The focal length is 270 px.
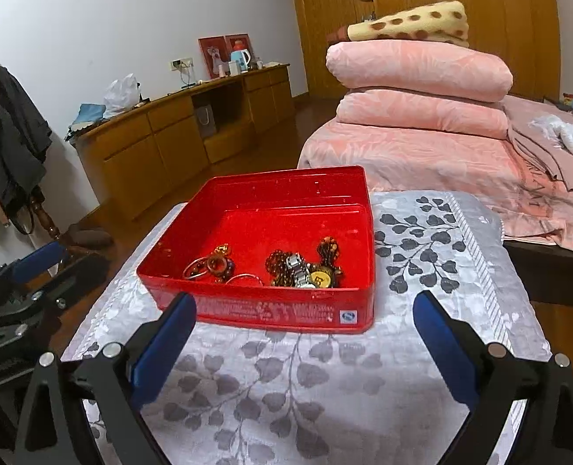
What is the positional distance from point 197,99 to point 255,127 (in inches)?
23.91

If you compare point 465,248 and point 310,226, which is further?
point 310,226

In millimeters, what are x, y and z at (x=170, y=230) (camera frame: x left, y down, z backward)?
(150, -2, -325)

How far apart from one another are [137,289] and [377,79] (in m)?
0.875

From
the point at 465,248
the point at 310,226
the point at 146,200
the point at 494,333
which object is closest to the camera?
the point at 494,333

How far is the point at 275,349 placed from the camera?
0.240m

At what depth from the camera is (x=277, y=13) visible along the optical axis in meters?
2.718

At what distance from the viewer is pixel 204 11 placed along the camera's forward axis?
6.153ft

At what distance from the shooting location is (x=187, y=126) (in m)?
1.665

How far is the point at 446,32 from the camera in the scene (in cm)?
58.7

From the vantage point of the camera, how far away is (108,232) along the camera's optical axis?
5.042 ft

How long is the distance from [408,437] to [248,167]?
73.80 inches

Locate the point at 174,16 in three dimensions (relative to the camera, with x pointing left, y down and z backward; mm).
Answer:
(1031, -1860, -1646)

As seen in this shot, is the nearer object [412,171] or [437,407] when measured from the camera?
[437,407]

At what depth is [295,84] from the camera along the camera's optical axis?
11.243ft

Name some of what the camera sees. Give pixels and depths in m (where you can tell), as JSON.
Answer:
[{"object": "coat stand", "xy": [44, 220]}, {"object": "bead bracelet", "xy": [210, 267]}, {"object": "watch", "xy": [305, 269], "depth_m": 0.281}, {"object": "red tin box", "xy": [278, 179], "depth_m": 0.405}, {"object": "grey leaf-patterned cloth", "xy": [305, 390], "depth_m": 0.201}]

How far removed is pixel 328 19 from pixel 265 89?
187.4 cm

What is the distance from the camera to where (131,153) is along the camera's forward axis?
1.371 meters
